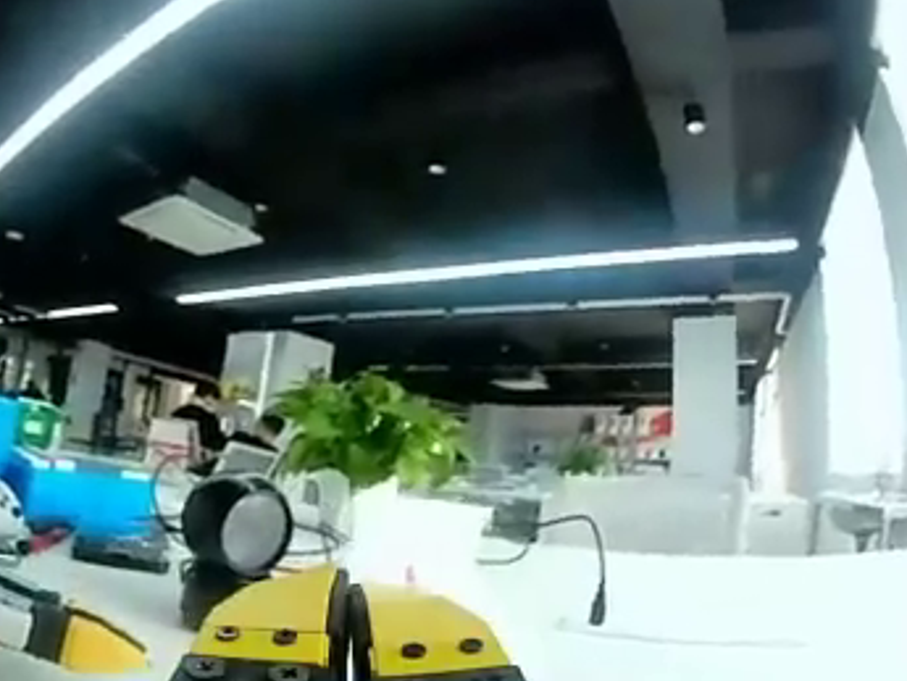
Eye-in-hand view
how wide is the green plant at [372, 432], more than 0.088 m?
yep
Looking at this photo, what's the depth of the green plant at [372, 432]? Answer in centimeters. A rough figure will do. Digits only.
94
